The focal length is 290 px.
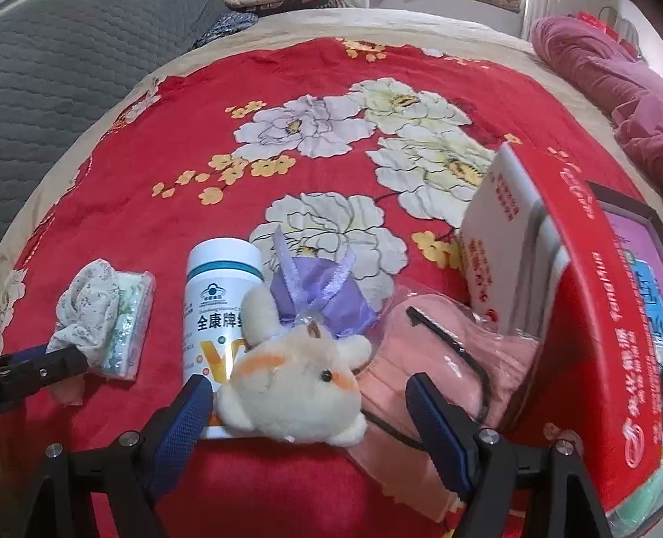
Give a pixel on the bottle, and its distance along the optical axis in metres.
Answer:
(214, 318), 0.132 metres

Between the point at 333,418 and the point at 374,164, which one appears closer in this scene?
the point at 333,418

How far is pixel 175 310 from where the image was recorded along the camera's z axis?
175mm

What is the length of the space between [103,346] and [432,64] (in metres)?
0.591

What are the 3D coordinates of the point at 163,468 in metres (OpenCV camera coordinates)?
(-0.045, 0.053, 0.055)

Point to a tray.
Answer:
[632,203]

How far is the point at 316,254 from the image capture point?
7.47 inches

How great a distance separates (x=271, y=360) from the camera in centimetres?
10.2

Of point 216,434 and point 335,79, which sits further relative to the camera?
point 335,79

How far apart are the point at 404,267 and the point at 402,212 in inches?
1.89

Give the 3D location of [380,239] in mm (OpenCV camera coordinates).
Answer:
(32, -20, 192)

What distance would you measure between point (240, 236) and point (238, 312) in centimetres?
8.7

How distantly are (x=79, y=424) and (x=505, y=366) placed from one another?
262 mm

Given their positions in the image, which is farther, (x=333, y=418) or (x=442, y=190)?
(x=442, y=190)

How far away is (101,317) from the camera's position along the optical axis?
14.6 centimetres

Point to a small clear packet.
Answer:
(128, 332)

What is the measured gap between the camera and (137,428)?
0.427 feet

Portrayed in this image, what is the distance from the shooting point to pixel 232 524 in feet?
0.323

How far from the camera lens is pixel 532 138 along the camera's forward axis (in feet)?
0.939

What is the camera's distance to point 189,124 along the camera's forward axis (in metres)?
0.340

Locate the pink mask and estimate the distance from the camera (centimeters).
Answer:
[447,370], 11.4 centimeters
